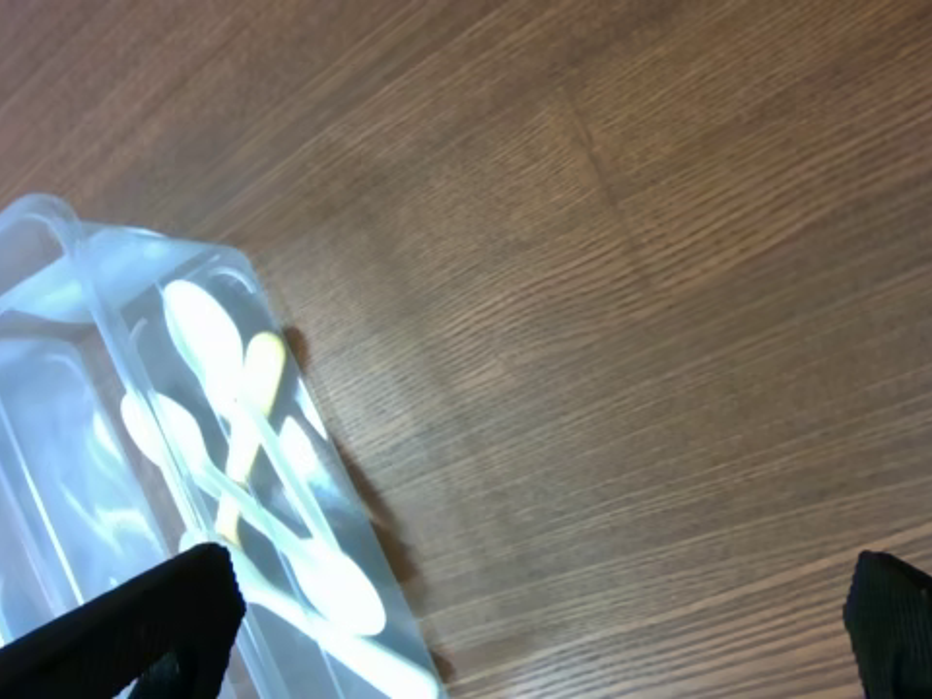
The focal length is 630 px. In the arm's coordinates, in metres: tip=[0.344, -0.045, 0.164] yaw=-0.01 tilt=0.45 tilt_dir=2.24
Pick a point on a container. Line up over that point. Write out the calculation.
Container: at (57, 511)
Going straight down, the gripper lands at: (666, 398)
Offset right in the image ≈ -0.371 m
Offset up in the image ≈ -0.093 m
Image right, in the arm's axes = (cos(yaw), sin(yaw)) = (cos(-0.01), sin(-0.01)) = (1.000, -0.010)
Image up, in the arm's axes = (-sin(yaw), cos(yaw)) = (0.010, 1.000)
Move = offset right × image right + offset up × image up = -0.371 × (1.000, -0.010) + (-0.093) × (0.010, 1.000) = (-0.372, -0.089) m
Target = tip + move = (0.344, -0.045) + (-0.372, -0.089) = (-0.028, -0.134) m
Distance to move = √((-0.372)² + (-0.089)²) = 0.382 m
Lined up before the move (within 0.02 m)? 0.382 ≥ 0.02, so no
